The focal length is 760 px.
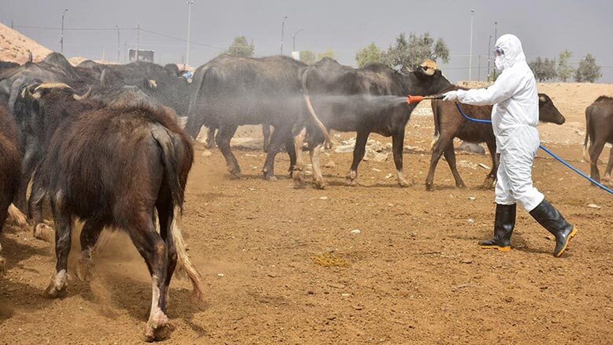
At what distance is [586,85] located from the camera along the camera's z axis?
4581cm

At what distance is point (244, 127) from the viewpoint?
23203 millimetres

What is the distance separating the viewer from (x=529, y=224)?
33.2 feet

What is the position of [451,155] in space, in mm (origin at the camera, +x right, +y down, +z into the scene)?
(2724, -317, 14305)

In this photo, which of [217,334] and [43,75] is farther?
[43,75]

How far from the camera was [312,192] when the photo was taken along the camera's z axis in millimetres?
12688

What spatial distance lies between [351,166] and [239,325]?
8.51 metres

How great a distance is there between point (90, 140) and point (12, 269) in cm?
208

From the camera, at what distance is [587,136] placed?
16422 mm

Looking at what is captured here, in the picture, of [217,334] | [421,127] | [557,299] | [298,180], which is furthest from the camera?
[421,127]

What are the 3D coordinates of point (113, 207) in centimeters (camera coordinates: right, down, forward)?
(-143, 26, 565)

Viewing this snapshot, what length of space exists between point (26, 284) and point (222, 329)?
6.95ft

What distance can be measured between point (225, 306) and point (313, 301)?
2.43ft

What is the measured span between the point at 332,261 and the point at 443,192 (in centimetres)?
595

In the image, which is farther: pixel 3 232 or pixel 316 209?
pixel 316 209

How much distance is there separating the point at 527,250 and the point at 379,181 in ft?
21.3

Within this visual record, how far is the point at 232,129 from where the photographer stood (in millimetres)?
14438

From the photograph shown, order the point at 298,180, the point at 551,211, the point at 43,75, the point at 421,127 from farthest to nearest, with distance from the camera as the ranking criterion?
1. the point at 421,127
2. the point at 298,180
3. the point at 43,75
4. the point at 551,211

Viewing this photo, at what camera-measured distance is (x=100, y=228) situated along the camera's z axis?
6.61 meters

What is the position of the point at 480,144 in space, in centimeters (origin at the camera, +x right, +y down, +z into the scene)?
(476, -75, 2081)

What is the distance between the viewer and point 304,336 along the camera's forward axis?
18.1 feet

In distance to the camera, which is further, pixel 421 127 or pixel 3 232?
pixel 421 127

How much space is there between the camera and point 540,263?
311 inches
